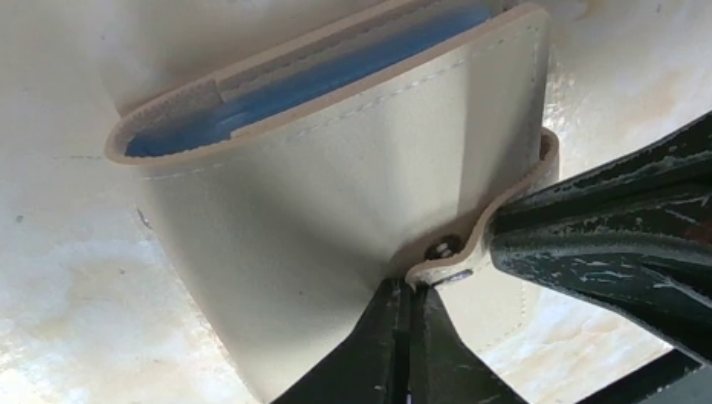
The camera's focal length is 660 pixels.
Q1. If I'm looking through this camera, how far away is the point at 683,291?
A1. Roughly 11.6 cm.

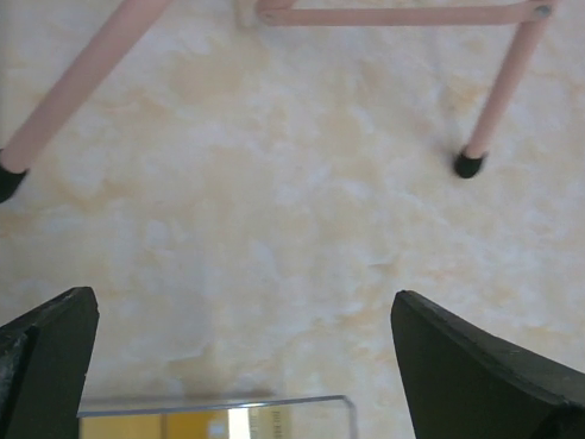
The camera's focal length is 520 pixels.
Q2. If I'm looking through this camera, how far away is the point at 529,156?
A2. Roughly 46.5 cm.

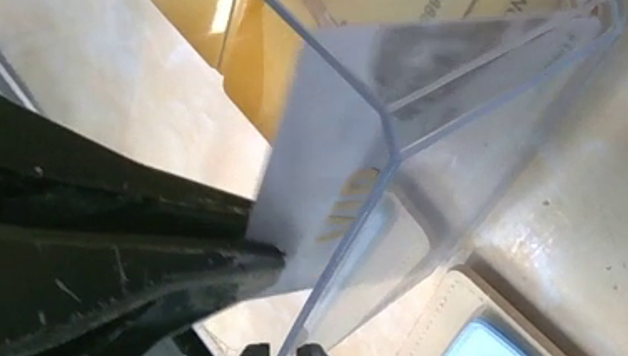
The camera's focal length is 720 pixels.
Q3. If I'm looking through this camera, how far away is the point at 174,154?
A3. Roughly 28.0 cm.

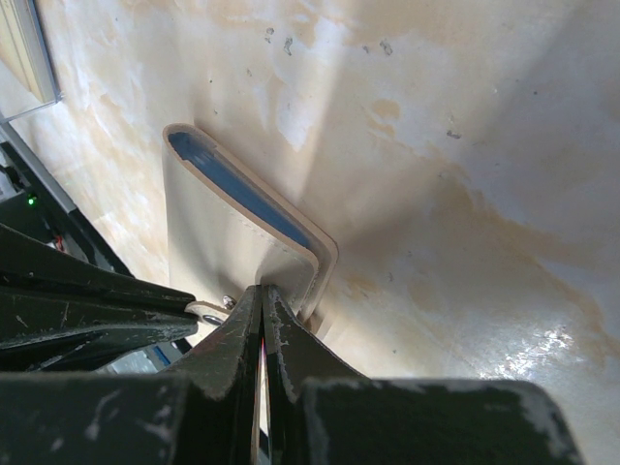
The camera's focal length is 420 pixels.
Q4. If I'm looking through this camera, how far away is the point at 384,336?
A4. Roughly 13.7 cm.

